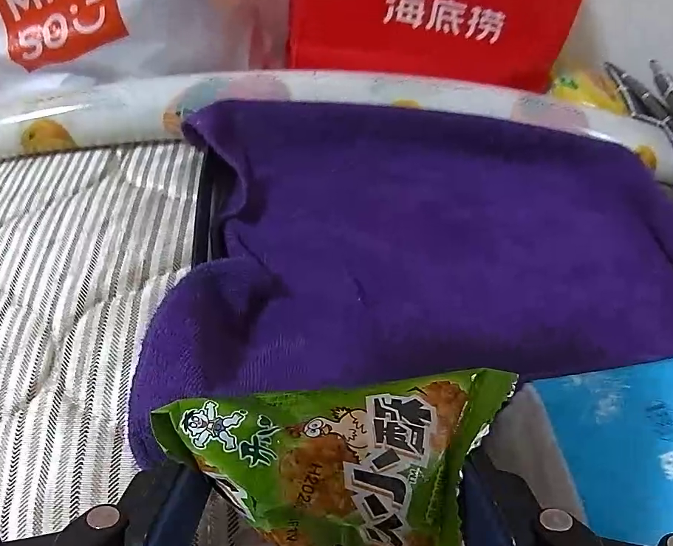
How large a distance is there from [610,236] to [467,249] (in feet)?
0.409

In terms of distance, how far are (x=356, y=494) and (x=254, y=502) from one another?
2.3 cm

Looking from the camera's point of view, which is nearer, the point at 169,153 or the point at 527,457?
the point at 527,457

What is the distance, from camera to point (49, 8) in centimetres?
22.0

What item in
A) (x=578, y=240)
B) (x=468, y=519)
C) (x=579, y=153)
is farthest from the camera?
(x=579, y=153)

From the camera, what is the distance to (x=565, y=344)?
0.209 metres

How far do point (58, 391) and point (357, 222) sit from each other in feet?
0.572

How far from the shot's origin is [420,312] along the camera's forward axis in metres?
0.211

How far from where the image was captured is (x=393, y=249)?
0.238 metres

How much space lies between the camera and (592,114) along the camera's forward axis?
1.100 feet

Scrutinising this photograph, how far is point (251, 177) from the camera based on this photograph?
0.262m

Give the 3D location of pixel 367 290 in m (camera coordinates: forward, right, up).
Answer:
(0.216, 0.015, -0.008)

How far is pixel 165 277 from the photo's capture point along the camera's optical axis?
0.215 m

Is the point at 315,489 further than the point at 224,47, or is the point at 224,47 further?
the point at 224,47

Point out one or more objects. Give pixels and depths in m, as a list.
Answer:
- blue pack (668, 446): 0.115 m
- green snack packet (343, 468): 0.094 m

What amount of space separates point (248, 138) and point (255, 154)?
0.011 m

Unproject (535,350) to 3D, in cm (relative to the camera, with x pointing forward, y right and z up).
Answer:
(20.4, 9.7, -3.6)

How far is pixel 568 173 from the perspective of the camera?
1.047 ft
